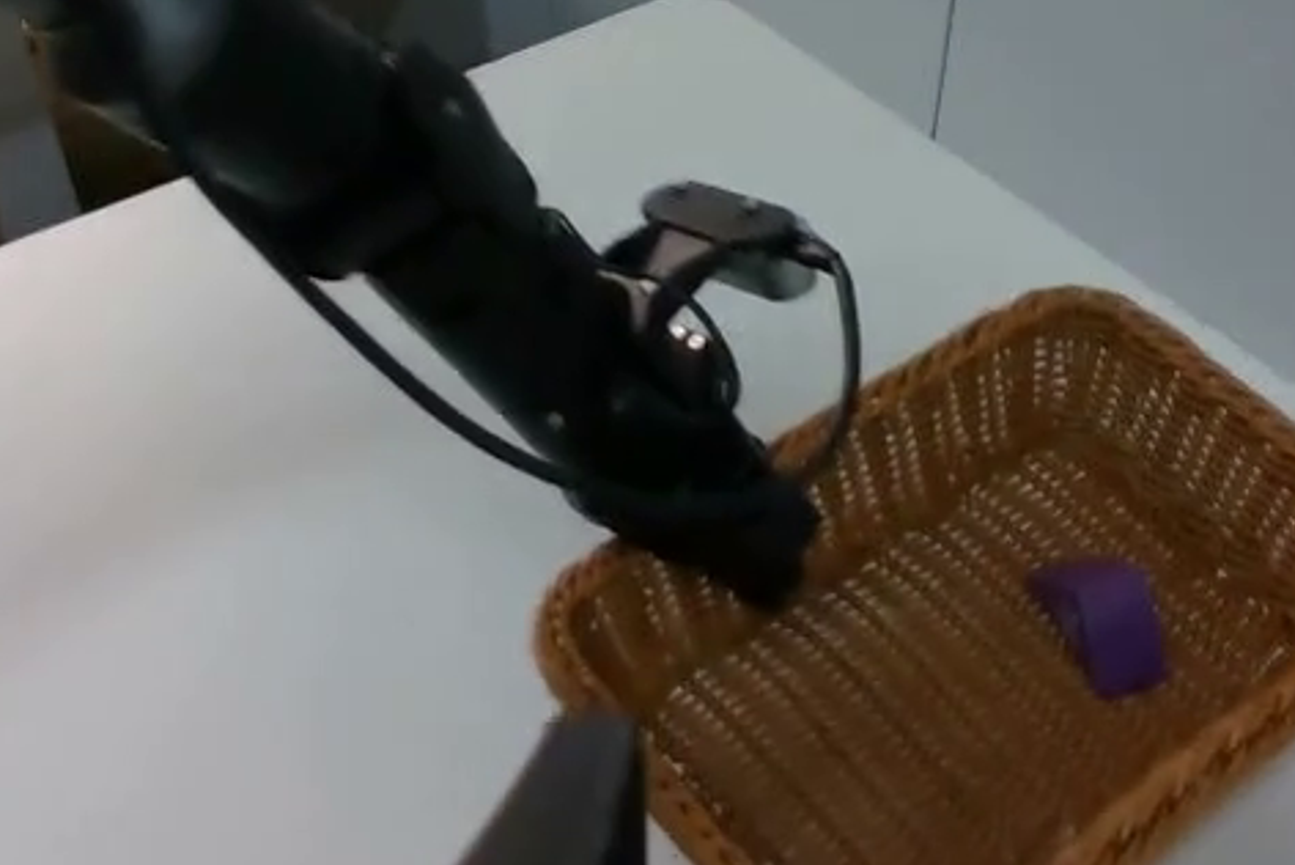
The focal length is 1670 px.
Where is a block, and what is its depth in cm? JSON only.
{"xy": [1098, 624], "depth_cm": 66.4}
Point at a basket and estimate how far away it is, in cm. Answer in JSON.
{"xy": [1271, 490], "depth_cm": 68.4}
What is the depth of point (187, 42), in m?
0.421
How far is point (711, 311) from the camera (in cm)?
85.4
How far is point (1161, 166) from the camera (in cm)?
84.1
